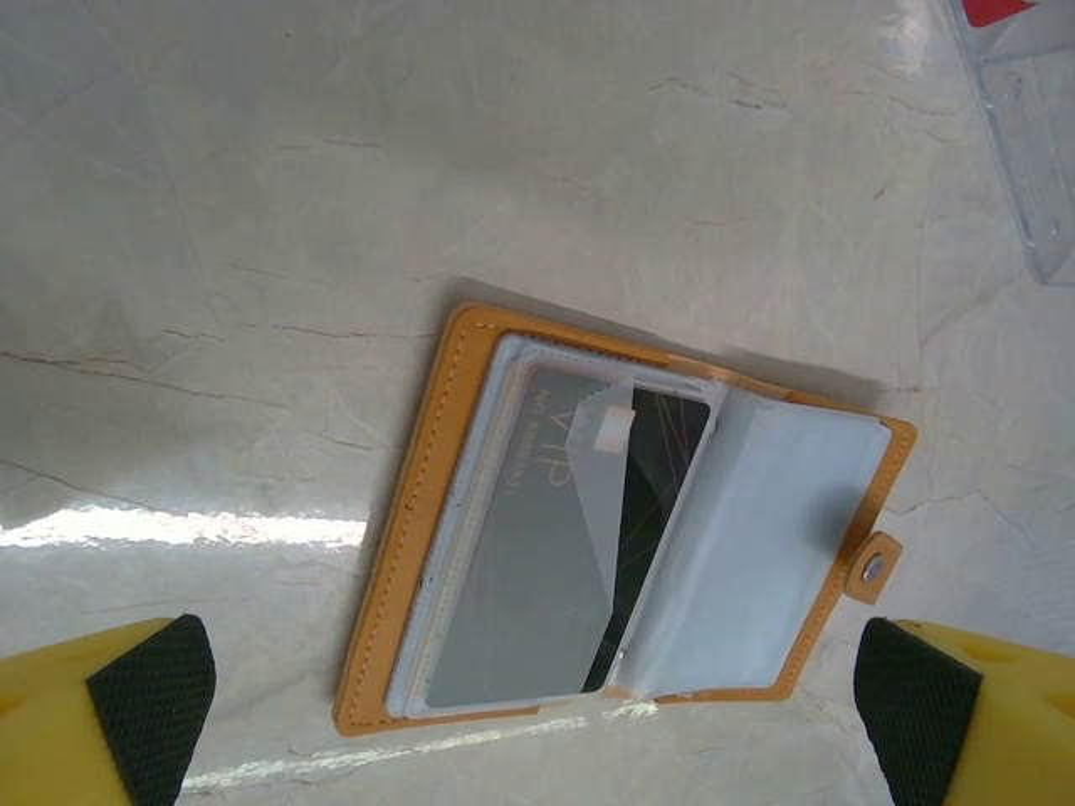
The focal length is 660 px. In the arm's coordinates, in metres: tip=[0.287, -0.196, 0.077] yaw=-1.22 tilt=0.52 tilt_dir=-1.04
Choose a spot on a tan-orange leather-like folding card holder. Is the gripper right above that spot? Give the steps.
Tan-orange leather-like folding card holder: at (410, 512)
Going straight down, the gripper lands at: (401, 492)
Gap right in the image ~ 0.002 m
Gap up in the image ~ -0.005 m
Image right, in the arm's axes = (cos(yaw), sin(yaw)) = (cos(-1.22), sin(-1.22)) = (0.344, -0.939)
Image up, in the arm's axes = (-sin(yaw), cos(yaw)) = (0.939, 0.344)
Move = gap right * image right + gap up * image up = 0.002 * (0.344, -0.939) + (-0.005) * (0.939, 0.344) = (-0.004, -0.004) m
New position = tip + move = (0.287, -0.196) + (-0.004, -0.004) = (0.283, -0.200) m
Length of the move = sqrt((-0.004)**2 + (-0.004)**2) = 0.006 m
Lined up (within 0.02 m)? 0.006 < 0.02, so yes
